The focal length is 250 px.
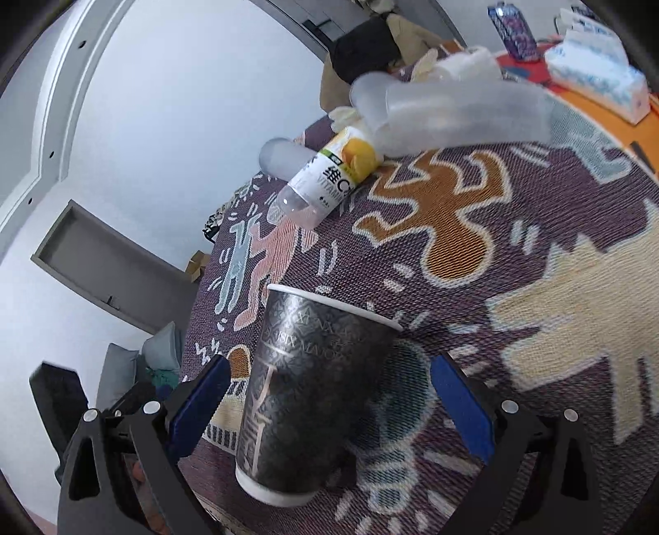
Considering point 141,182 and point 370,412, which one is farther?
point 141,182

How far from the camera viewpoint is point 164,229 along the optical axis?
85.95 inches

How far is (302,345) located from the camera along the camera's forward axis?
0.113 meters

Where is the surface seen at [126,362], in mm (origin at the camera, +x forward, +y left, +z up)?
(1437, 1601, -637)

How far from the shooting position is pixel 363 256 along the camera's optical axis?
0.224 meters

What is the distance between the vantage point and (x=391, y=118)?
0.212 metres

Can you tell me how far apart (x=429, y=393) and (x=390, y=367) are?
0.116 ft

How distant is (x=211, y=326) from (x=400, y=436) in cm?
34.8

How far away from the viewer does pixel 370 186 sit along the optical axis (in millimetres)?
279

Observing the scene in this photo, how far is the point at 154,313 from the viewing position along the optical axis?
217.5cm

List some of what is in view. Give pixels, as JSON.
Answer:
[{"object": "tissue pack", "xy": [597, 78]}]

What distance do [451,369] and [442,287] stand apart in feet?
0.274

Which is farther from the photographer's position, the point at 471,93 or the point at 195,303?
the point at 195,303

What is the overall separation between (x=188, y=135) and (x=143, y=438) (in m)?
2.074

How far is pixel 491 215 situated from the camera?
6.28 inches

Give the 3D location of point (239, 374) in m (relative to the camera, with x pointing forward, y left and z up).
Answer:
(0.272, 0.107, -0.109)

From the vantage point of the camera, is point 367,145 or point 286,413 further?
point 367,145

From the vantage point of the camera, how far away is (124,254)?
2008mm
